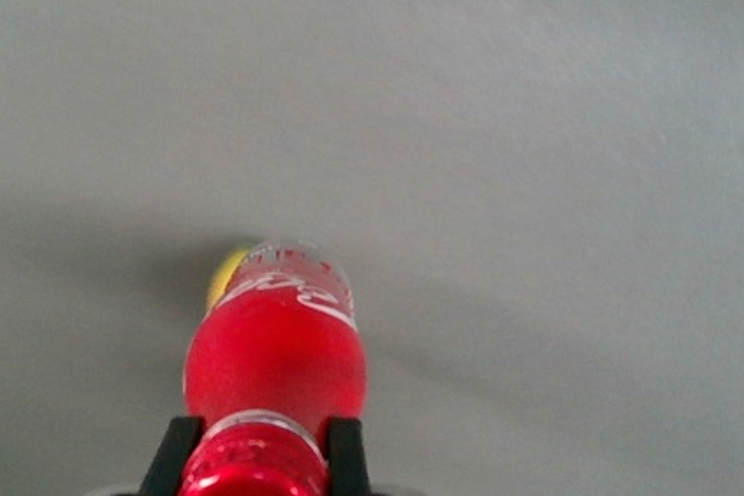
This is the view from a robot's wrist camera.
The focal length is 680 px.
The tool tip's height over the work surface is 23.5 centimeters.
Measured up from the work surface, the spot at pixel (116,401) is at 0.0 centimeters.
